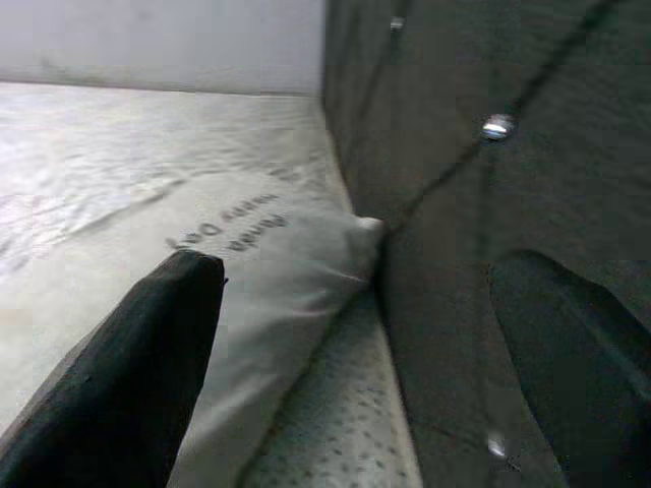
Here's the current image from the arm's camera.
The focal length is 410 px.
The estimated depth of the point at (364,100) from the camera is 66 centimeters.
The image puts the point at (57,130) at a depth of 97 centimeters.
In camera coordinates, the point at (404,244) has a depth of 47 centimeters.
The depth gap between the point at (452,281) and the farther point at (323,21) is 80 centimeters.
